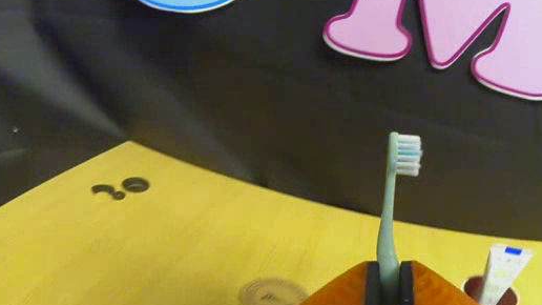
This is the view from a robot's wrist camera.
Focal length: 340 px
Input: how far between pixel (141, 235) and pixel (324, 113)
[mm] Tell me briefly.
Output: Measured point to point, pixel (141, 235) and pixel (324, 113) are 360 millimetres apart.
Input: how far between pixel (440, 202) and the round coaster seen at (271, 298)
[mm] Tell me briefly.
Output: Measured point to point, pixel (440, 202) and the round coaster seen at (271, 298) are 350 millimetres apart.
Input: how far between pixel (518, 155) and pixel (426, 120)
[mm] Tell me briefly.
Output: Measured point to point, pixel (518, 155) and pixel (426, 120) are 175 millimetres apart.
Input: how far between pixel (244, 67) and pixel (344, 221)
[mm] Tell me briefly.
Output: Measured point to point, pixel (244, 67) and pixel (344, 221) are 348 millimetres apart.
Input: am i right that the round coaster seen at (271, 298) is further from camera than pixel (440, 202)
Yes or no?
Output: No
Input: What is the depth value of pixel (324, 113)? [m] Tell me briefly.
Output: Pixel (324, 113) lies at roughly 0.506 metres from the camera.
